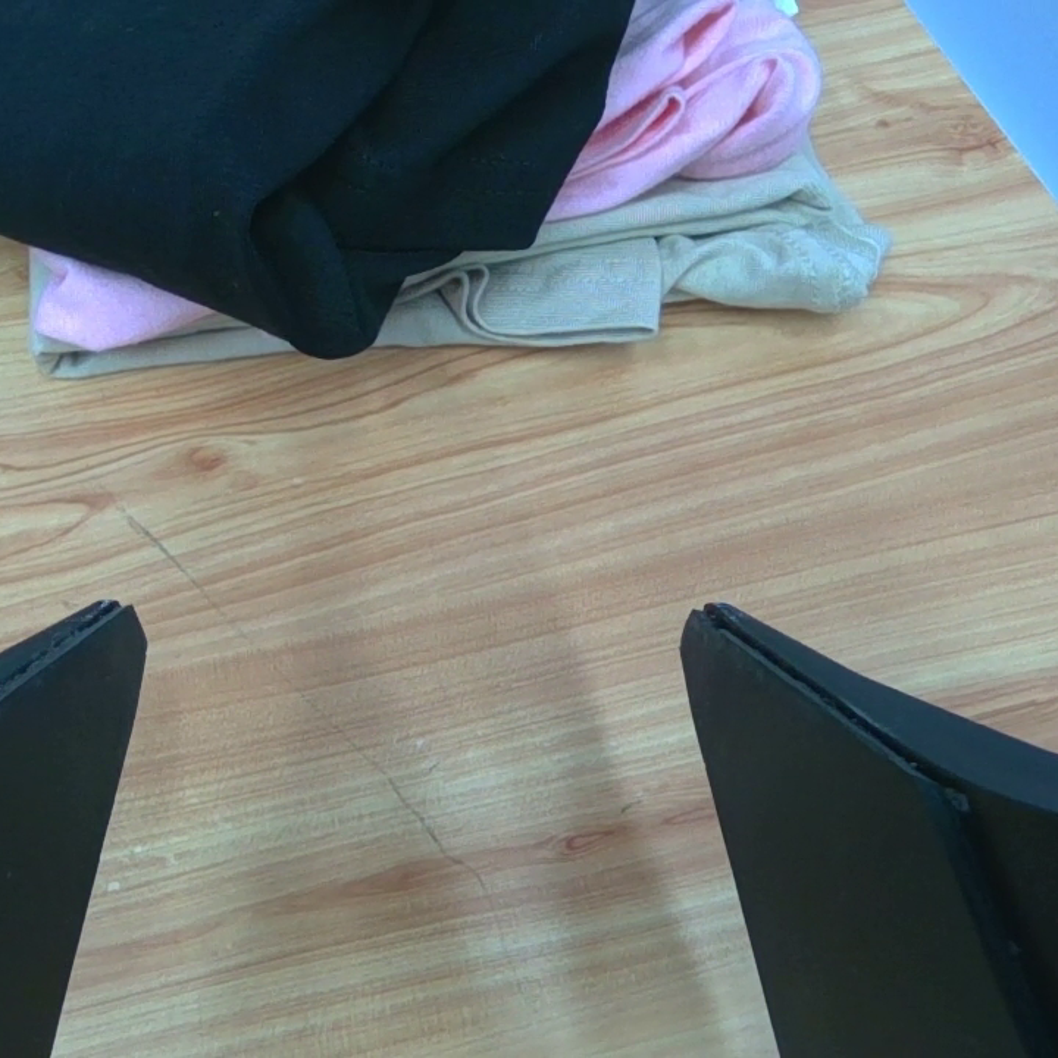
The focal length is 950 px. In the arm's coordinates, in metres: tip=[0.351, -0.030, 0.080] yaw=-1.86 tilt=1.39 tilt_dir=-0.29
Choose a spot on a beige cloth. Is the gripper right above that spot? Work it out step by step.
Beige cloth: at (631, 275)
Going straight down, the gripper lands at: (411, 753)
Offset right in the picture ~ 0.057 m
Offset up in the picture ~ 0.116 m
Picture right, in the arm's axes = (cos(yaw), sin(yaw)) = (cos(-1.86), sin(-1.86)) = (-0.285, -0.958)
Picture up, in the arm's axes = (-sin(yaw), cos(yaw)) = (0.958, -0.285)
Move = offset right * picture right + offset up * picture up = 0.057 * (-0.285, -0.958) + 0.116 * (0.958, -0.285) = (0.095, -0.088) m
New position = tip + move = (0.351, -0.030) + (0.095, -0.088) = (0.446, -0.118) m
Length of the move = sqrt(0.095**2 + (-0.088)**2) = 0.129 m
Lined up (within 0.02 m)? 0.129 >= 0.02, so no
